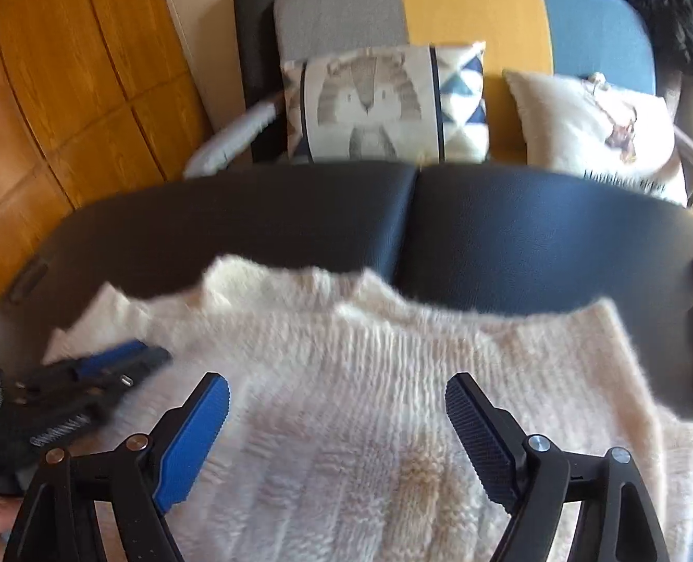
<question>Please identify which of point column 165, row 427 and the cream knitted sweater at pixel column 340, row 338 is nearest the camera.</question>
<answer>Point column 165, row 427</answer>
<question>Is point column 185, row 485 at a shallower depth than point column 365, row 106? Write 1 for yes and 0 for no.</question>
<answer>1</answer>
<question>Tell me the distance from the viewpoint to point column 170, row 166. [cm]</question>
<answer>Roughly 105.7 centimeters</answer>
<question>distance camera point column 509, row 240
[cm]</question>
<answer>Roughly 25.3 centimeters</answer>
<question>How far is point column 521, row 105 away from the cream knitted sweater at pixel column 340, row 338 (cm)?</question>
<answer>Roughly 72.9 centimeters</answer>
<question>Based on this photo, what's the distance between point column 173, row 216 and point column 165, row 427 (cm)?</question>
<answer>Roughly 39.3 centimeters</answer>
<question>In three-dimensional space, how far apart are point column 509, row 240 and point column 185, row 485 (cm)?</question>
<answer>Roughly 28.0 centimeters</answer>
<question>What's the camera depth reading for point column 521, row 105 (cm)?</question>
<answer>Roughly 58.1 centimeters</answer>
